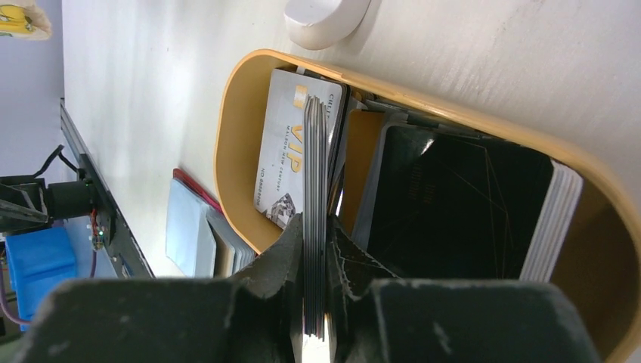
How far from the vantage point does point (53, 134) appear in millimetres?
755

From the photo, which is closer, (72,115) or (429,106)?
(429,106)

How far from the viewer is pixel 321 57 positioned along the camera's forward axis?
0.616 ft

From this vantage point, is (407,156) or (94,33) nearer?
(407,156)

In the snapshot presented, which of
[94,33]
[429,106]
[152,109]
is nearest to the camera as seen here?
[429,106]

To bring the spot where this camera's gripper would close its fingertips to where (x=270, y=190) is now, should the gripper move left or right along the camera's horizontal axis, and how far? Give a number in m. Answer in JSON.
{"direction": "left", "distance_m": 0.026}

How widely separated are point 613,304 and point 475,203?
0.171 ft

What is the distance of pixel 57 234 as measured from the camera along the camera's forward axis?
33.12 inches

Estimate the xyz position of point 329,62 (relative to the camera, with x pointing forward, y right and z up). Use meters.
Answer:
(0.185, 0.006, 0.068)

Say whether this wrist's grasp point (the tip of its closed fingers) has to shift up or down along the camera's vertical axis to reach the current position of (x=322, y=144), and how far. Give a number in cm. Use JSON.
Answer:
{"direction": "up", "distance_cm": 3.2}

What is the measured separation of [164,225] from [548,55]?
0.390m

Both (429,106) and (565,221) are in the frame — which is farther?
(429,106)

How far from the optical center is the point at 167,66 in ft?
1.084

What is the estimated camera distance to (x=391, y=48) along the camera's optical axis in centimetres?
15.7

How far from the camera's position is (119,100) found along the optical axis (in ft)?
1.467

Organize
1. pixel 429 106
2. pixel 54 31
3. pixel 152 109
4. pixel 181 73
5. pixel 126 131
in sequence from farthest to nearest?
pixel 54 31 > pixel 126 131 > pixel 152 109 > pixel 181 73 > pixel 429 106

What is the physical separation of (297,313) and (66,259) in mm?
942

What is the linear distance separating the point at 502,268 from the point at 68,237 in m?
1.031

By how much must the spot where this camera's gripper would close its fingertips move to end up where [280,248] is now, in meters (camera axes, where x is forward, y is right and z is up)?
(-0.049, -0.010, -0.004)

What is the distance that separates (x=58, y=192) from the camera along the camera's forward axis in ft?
1.723

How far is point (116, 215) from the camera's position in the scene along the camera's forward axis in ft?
1.690

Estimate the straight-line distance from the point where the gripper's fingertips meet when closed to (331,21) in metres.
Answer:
0.093

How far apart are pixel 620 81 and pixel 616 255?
56 millimetres

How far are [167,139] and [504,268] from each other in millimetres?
339

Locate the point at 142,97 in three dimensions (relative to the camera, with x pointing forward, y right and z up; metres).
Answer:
(0.388, -0.211, 0.101)

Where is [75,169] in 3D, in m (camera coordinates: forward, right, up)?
(0.602, -0.453, 0.025)

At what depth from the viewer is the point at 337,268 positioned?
85 millimetres
